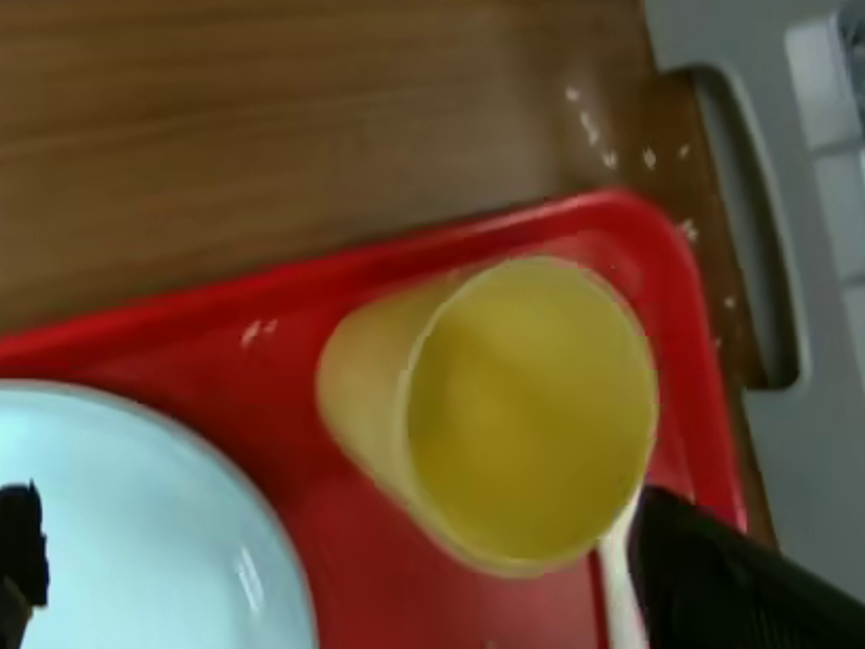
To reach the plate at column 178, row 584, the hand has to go left.
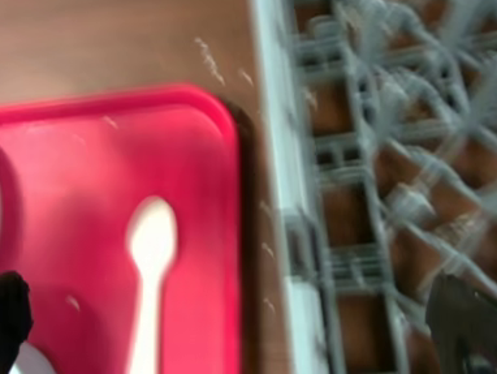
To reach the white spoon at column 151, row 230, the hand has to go left.
